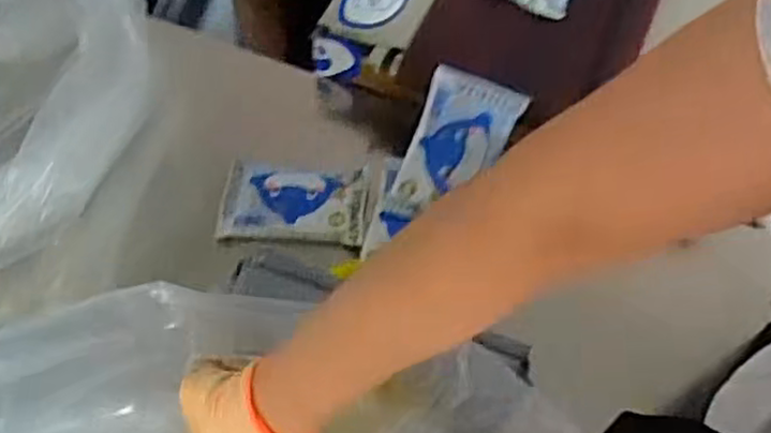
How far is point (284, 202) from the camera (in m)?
0.728
